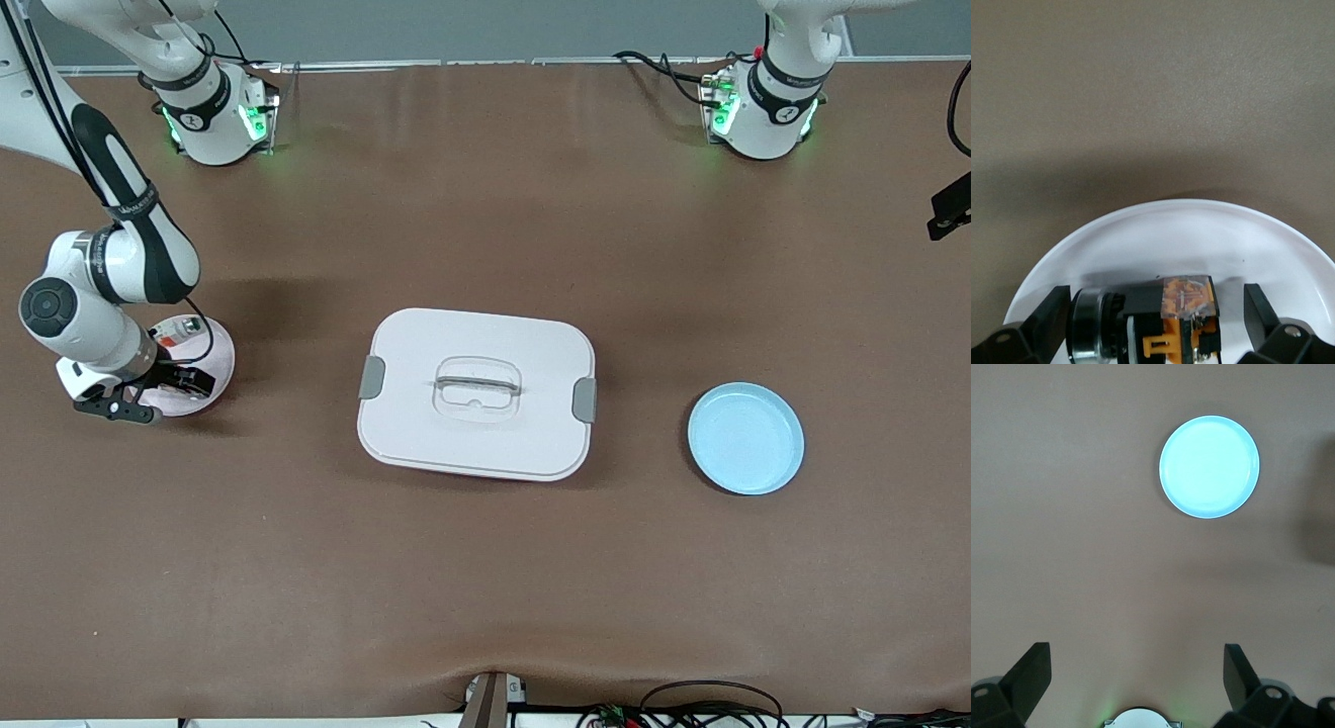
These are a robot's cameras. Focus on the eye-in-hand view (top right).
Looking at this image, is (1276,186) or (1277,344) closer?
(1277,344)

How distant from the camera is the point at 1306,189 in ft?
0.472

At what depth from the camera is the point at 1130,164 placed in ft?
0.487

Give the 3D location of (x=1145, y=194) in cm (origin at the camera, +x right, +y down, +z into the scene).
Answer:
(-0.3, 0.6, 15.0)

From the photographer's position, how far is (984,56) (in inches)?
5.72

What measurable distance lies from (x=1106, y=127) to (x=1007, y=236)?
0.254ft

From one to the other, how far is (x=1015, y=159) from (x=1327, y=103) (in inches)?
6.16

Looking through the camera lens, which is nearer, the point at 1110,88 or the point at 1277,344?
the point at 1277,344

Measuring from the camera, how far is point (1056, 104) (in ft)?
0.480

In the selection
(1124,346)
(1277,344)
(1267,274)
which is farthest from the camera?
(1267,274)

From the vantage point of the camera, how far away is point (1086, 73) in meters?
0.143

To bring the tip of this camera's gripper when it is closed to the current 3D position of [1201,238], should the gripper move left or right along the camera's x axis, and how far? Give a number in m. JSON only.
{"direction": "right", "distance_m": 0.021}

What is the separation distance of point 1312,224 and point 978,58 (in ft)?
0.606

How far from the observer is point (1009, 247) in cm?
15.9

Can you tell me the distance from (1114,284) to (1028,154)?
0.080 metres

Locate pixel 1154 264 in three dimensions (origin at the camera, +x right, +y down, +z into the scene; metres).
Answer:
(0.001, 0.042, 0.151)

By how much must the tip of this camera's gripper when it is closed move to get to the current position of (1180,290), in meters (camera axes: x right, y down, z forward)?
(0.011, -0.009, -0.025)

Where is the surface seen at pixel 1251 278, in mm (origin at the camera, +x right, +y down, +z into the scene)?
(51, 50, 148)

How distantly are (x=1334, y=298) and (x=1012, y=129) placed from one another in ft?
0.595

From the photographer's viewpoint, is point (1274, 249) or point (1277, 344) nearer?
point (1277, 344)

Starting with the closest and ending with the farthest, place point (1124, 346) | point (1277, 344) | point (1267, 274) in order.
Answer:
point (1277, 344), point (1124, 346), point (1267, 274)

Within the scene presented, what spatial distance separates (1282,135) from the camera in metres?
0.141

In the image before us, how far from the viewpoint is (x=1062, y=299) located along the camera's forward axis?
143 mm

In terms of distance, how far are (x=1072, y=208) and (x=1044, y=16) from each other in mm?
93

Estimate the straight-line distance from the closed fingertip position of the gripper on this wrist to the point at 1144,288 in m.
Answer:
0.023

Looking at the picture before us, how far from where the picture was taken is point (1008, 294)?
0.163m
